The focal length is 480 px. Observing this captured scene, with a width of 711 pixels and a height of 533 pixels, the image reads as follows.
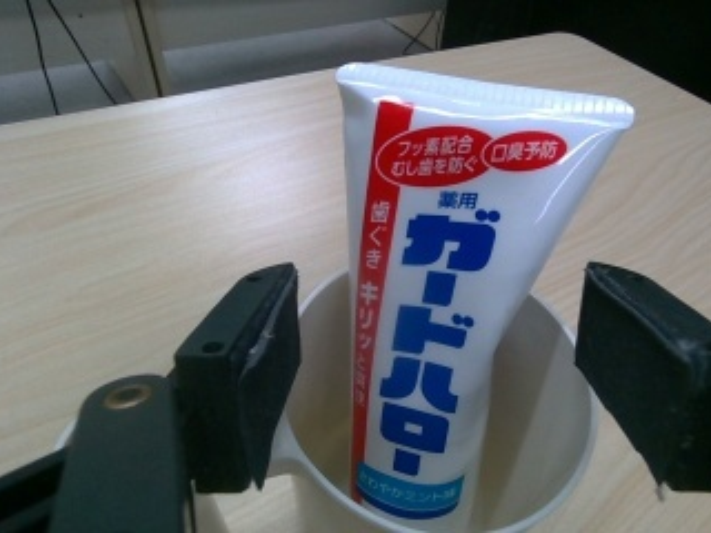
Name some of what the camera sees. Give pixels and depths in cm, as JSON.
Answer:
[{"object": "toothpaste tube", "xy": [454, 309], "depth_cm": 10.5}, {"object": "white cup", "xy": [545, 443], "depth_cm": 11.2}]

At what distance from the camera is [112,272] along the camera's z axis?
9.97 inches

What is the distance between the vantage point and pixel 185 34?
4.273 ft

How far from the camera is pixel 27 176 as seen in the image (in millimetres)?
299

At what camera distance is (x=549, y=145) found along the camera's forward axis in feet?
0.301

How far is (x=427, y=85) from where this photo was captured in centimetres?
9.9

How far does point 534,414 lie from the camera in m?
0.133

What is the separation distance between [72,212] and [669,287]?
34.4 centimetres

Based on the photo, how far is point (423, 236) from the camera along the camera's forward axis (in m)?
0.102

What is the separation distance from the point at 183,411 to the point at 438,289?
0.187ft

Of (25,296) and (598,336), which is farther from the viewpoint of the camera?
(25,296)

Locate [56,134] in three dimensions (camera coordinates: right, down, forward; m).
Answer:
(-0.194, -0.086, 0.330)

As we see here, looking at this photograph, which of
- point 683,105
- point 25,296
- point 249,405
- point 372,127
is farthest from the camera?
point 683,105

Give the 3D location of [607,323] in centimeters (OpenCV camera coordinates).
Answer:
(4.5, 1.0, 8.3)

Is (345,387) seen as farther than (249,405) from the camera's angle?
Yes

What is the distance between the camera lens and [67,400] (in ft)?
0.677

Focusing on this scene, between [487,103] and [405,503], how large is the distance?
0.100 metres

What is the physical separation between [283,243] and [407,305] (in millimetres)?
176
